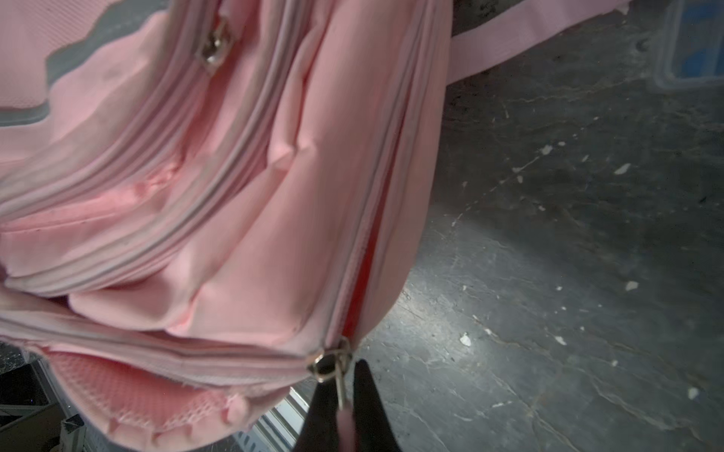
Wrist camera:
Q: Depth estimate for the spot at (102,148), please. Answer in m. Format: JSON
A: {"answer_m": 0.076}
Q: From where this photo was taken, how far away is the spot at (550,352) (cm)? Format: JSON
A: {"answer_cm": 16.4}
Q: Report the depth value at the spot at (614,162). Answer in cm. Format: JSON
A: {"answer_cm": 14.2}
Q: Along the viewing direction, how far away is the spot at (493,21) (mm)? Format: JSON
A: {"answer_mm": 160}
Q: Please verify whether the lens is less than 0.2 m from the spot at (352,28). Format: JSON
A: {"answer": true}
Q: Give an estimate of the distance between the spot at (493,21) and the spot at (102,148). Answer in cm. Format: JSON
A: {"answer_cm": 21.0}
